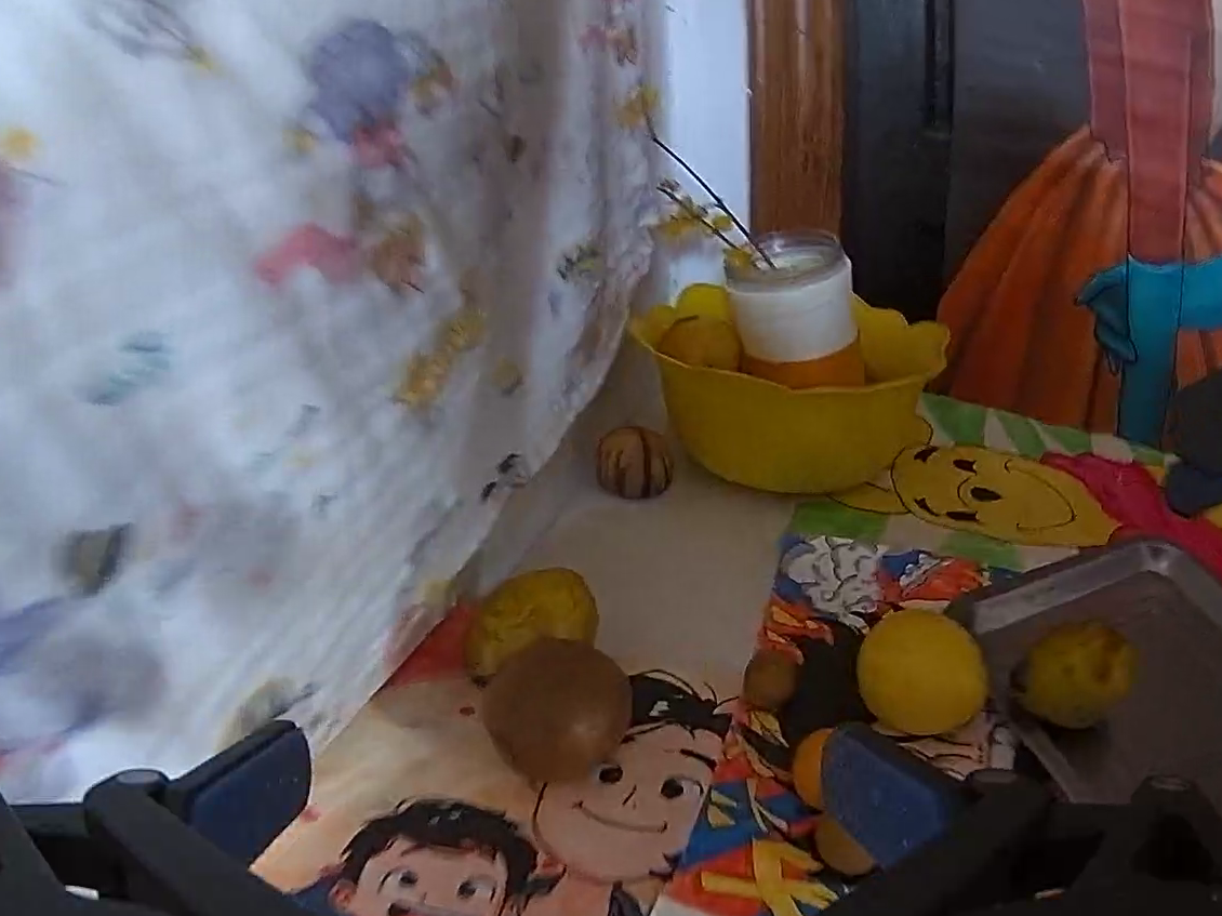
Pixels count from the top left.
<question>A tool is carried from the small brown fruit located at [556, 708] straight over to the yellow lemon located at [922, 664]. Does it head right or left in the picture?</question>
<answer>right</answer>
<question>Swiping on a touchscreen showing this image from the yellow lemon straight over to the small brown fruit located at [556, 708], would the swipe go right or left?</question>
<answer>left</answer>
